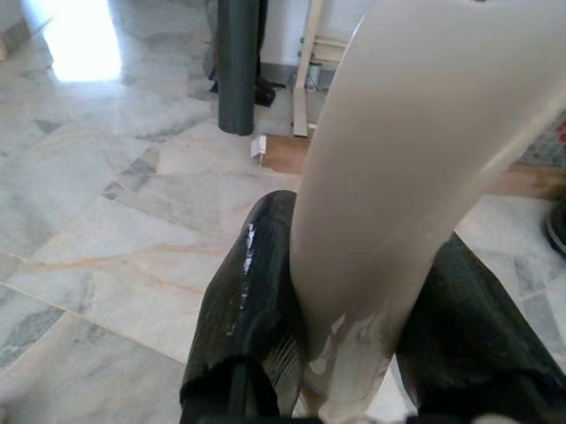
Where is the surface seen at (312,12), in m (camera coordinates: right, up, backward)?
(0.096, 0.656, -1.204)

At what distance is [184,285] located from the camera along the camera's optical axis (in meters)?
0.885

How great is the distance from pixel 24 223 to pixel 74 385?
0.478 meters

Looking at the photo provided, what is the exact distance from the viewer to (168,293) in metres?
0.866

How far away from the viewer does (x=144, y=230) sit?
38.63 inches

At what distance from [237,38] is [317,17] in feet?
1.054

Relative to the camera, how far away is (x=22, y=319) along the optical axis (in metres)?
0.785

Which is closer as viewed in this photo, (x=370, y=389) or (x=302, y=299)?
(x=302, y=299)

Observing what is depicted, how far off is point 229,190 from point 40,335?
602 millimetres

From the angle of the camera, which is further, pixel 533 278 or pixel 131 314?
pixel 533 278

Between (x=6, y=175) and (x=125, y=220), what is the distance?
39.9cm

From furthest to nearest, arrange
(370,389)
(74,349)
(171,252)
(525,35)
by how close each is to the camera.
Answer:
(171,252), (74,349), (370,389), (525,35)

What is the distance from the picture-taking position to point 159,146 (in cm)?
123.4

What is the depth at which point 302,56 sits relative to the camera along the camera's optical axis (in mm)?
1354

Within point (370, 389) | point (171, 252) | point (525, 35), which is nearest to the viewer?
point (525, 35)

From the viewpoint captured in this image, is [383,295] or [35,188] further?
[35,188]

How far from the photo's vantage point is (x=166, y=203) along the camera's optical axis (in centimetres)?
105.6

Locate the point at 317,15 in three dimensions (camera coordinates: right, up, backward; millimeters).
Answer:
(114, 649, -1209)

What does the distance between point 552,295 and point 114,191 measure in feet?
4.248

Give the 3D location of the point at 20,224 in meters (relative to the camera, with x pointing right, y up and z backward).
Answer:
(-0.695, -0.046, -0.943)

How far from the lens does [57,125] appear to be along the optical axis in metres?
1.238

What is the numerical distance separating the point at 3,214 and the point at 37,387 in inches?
19.69

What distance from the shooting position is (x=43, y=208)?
3.236ft
